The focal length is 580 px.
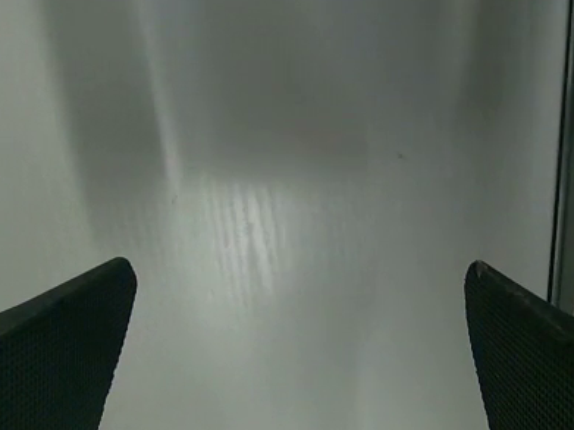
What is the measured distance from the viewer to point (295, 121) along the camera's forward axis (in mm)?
180

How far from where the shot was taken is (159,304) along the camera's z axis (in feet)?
0.677

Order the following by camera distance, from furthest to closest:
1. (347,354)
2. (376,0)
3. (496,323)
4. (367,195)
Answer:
(347,354), (367,195), (376,0), (496,323)

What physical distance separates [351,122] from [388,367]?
9.9 centimetres

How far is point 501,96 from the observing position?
7.03 inches

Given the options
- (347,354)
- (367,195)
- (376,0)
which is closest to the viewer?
(376,0)

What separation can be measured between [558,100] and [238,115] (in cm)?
10.2

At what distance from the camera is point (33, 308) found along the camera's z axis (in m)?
0.111

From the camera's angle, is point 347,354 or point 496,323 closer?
point 496,323

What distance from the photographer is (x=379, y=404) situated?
0.752 feet

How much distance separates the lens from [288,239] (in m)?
0.198

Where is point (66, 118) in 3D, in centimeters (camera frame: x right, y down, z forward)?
(-6.7, -2.9, 17.8)

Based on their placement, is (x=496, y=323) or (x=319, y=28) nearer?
(x=496, y=323)

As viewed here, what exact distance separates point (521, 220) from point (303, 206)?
77 millimetres

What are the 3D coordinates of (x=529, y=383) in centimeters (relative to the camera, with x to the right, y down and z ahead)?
(4.5, 3.1, 10.4)

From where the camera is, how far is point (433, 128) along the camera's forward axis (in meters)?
0.183

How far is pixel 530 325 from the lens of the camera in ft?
0.338

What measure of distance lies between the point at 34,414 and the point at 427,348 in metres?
0.152

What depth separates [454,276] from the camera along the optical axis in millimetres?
206

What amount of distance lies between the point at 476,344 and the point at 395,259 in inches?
2.58

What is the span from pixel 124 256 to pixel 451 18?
0.427 feet

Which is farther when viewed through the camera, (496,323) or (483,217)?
(483,217)

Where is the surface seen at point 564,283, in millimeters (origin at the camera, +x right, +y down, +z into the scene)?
(103, 26, 208)
